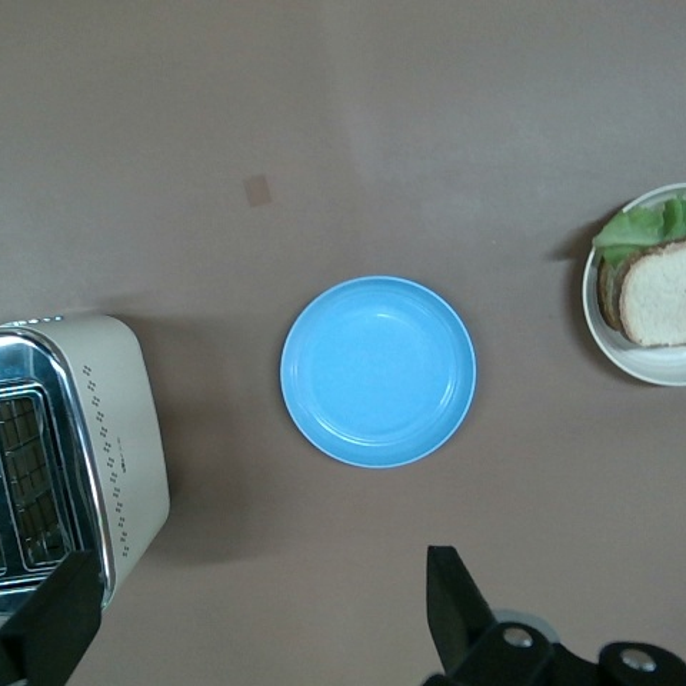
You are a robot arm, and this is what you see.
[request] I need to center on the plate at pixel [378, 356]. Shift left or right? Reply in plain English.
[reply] With the gripper as reference, the plate at pixel [378, 356] sits to the right.
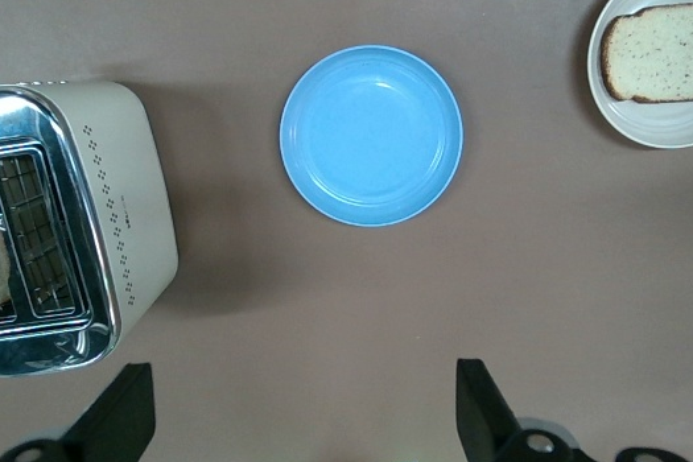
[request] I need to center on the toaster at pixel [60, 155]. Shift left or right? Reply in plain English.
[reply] With the gripper as reference, the toaster at pixel [60, 155] sits to the left.
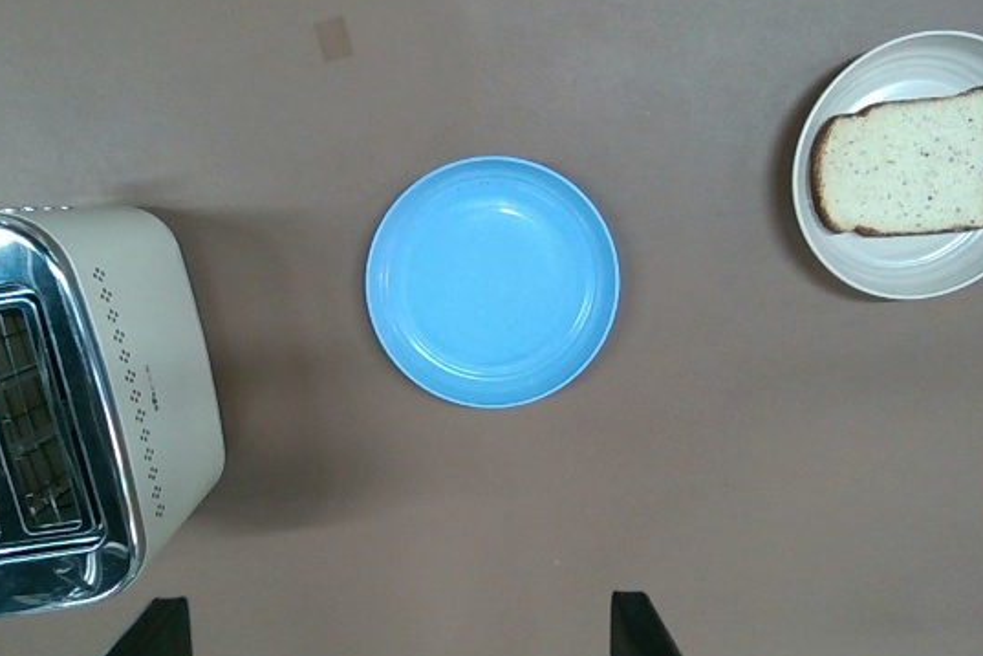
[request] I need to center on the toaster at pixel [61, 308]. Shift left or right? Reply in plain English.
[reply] With the gripper as reference, the toaster at pixel [61, 308] sits to the left.
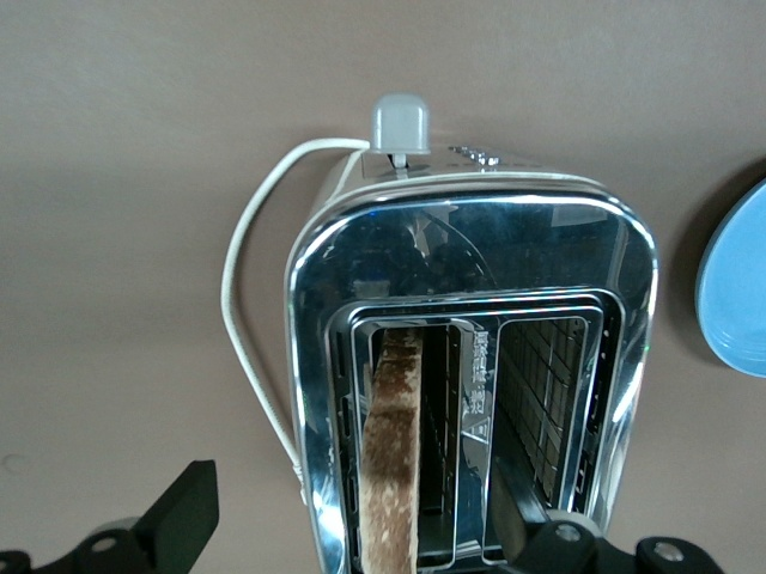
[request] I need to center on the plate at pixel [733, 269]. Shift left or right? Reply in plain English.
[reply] With the gripper as reference, the plate at pixel [733, 269] sits to the right.
